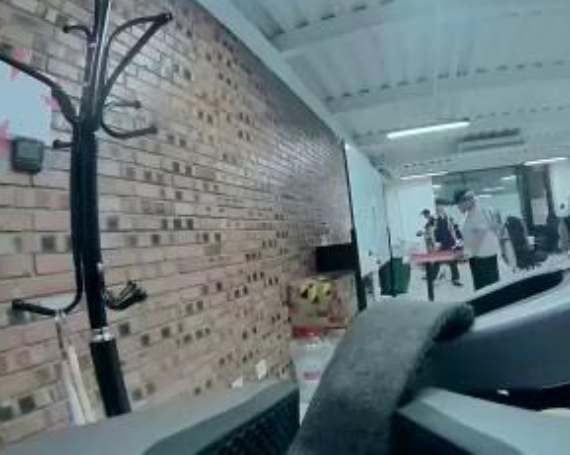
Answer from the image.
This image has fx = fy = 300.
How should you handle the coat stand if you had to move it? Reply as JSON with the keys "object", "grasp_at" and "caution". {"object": "black coat stand", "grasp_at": "the central upright pole", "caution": "keep it upright, move it slowly so it doesn't tip, and avoid pulling on the curved hooks"}
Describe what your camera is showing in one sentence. A tilted indoor view shows a brick wall with a black coat stand in front of it, a dark grey fabric band and grey parts close to the camera, and a few people around a red-topped table in the background under a white ceiling.
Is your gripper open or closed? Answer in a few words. Can't tell from this view.
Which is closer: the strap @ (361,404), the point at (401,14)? the strap @ (361,404)
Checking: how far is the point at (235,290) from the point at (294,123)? 1.50 m
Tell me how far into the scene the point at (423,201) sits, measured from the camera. 3.62 m
